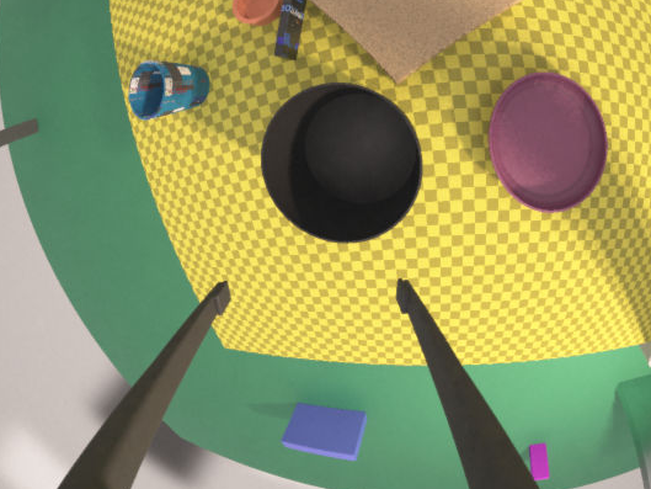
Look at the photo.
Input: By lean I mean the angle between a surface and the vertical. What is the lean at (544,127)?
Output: about 90 deg
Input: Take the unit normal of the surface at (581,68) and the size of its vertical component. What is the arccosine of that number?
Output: about 0 deg
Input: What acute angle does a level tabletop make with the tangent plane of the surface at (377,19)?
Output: about 0 deg
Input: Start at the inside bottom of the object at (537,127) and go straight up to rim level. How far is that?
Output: about 0.6 inches
